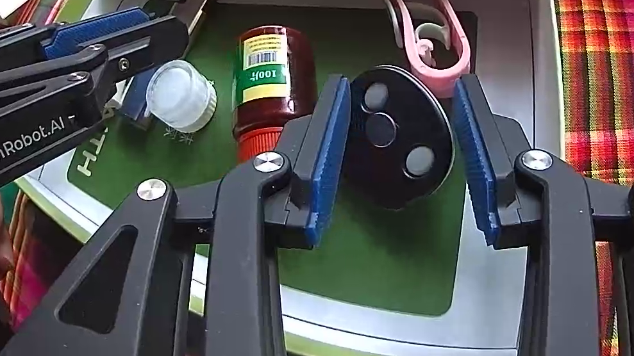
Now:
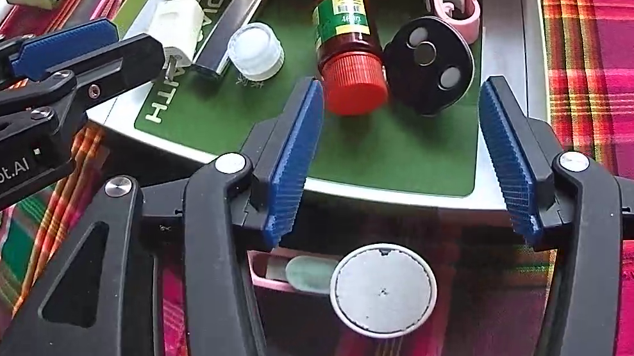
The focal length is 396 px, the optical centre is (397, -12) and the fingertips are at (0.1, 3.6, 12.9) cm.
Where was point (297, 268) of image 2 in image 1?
out of view
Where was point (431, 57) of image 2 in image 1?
[389, 136]
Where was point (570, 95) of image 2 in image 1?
[592, 171]
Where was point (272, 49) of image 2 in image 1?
[196, 96]
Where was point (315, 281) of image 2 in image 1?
out of view
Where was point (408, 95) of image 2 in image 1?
[362, 179]
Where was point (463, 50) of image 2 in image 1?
[437, 123]
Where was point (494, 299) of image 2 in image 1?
out of view
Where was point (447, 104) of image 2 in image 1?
[417, 197]
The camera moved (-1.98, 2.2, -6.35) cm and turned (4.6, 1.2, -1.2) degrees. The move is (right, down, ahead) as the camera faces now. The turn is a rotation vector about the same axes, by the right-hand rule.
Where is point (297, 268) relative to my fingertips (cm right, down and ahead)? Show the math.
Same point in image 1: out of view, so can't triangulate
Depth by eye ≈ 11.3 cm
Right of the camera ≈ -3.6 cm
Down from the camera ≈ 10.2 cm
From the fingertips = (right, down, depth) - fingertips = (-3.6, 10.2, 11.3) - (0.1, 3.6, 12.9) = (-3.7, 6.6, -1.6) cm
Would closing now pinch that exact spot? no
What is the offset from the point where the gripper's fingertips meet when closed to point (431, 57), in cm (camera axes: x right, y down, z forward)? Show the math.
Same point in image 1: (389, 136)
Lens distortion: small
Without the rotation = (389, 136) rotated by (-4.6, -1.2, 1.2) degrees = (377, 173)
Shift in y = 173 - 57 = 116 px
Pixels from centre = 173 - (-12) = 185 px
Depth = (focal length * move down - pixels from centre * move ahead) / shift = (396 * 2.2 - 185 * (-6.35)) / 116 = (871.2 - (-1174.75)) / 116 = 2045.95 / 116 = 17.6 cm
Right of the camera = (x - centre x) * depth / focal length = (431 - 397) * 17.6 / 396 = 1.5 cm
Down from the camera = (y - centre y) * depth / focal length = (57 - (-12)) * 17.6 / 396 = 3.1 cm
From the fingertips = (right, down, depth) - fingertips = (1.5, 3.1, 17.6) - (0.1, 3.6, 12.9) = (1.4, -0.5, 4.7) cm
Would closing now pinch that exact spot? no
